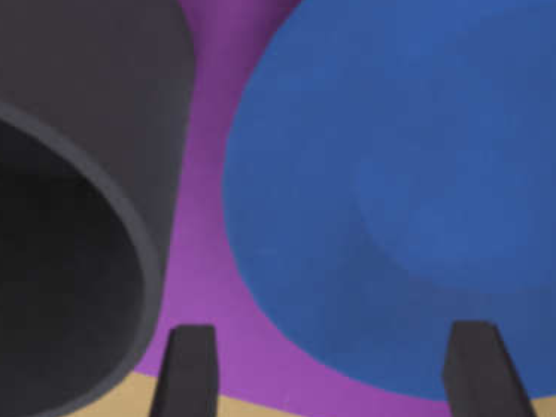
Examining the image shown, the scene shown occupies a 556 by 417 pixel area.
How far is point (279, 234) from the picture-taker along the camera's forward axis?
215 mm

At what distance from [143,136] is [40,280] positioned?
2.73 inches

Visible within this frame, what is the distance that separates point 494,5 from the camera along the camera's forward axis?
0.589ft

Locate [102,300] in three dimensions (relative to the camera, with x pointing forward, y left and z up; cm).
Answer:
(15.9, 4.1, -2.1)

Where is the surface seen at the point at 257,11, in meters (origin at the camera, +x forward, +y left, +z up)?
(0.184, 0.006, 0.056)

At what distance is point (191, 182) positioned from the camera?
21.9 cm

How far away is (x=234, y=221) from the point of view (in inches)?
8.06

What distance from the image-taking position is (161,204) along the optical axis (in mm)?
124

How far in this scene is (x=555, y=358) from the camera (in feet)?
0.841

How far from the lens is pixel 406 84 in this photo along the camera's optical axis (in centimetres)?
19.5

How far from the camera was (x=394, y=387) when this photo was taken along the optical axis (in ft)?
0.838
